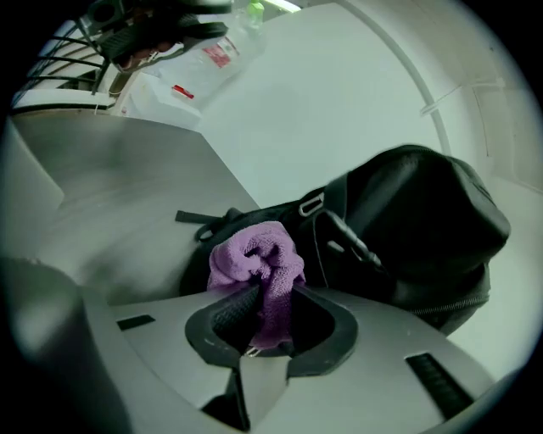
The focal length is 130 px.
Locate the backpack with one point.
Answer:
(407,228)

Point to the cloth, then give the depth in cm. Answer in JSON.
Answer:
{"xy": [254, 254], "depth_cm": 9.5}

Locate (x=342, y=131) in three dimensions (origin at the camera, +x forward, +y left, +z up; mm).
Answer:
(526, -343, 435)

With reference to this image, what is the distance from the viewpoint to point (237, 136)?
0.589m

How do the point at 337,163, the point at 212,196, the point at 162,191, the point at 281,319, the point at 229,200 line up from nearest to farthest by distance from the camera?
1. the point at 281,319
2. the point at 162,191
3. the point at 212,196
4. the point at 229,200
5. the point at 337,163

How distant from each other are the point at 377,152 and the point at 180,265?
92.7 cm

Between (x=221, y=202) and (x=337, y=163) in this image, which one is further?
(x=337, y=163)

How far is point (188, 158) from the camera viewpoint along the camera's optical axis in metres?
0.401

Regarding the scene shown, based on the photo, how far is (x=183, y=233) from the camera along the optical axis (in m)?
0.251

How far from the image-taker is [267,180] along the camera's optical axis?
0.670 meters

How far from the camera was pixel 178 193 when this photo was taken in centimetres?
29.3

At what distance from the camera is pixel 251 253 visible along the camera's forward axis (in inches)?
3.74

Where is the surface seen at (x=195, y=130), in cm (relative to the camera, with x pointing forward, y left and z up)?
(55.0, 42.9, 48.0)

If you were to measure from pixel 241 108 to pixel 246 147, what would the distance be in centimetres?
20.9

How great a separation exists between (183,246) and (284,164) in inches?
22.56

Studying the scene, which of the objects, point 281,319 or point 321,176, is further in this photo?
point 321,176

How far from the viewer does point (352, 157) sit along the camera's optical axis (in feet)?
1.868

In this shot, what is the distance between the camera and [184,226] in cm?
26.2

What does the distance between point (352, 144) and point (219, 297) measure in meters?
0.776
